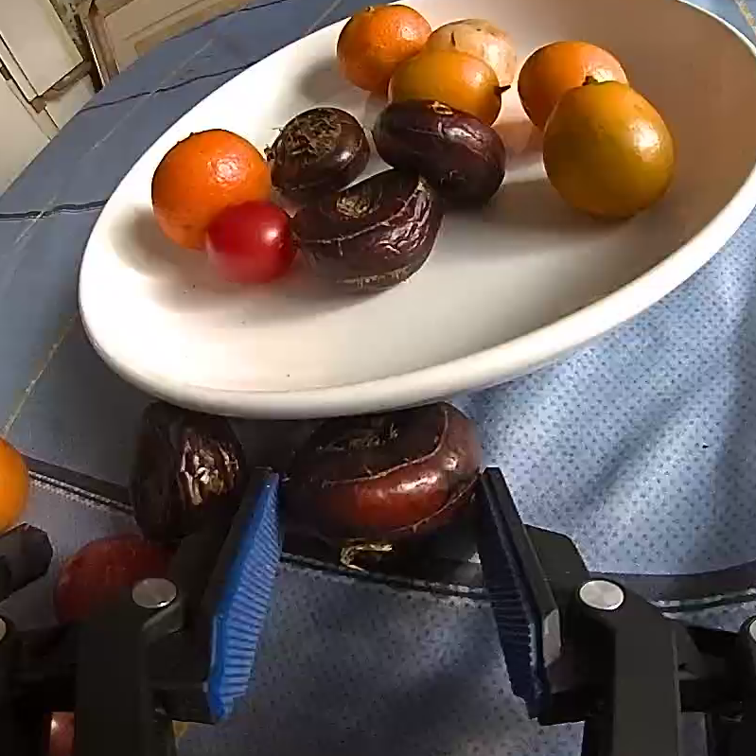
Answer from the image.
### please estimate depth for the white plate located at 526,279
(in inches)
approximately 6.1in

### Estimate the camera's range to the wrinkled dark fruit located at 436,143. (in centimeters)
approximately 15.7cm

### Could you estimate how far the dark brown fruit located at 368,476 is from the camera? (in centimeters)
approximately 11.0cm

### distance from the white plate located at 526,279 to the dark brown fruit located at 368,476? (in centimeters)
approximately 7.4cm

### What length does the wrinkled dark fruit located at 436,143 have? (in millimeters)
approximately 41mm

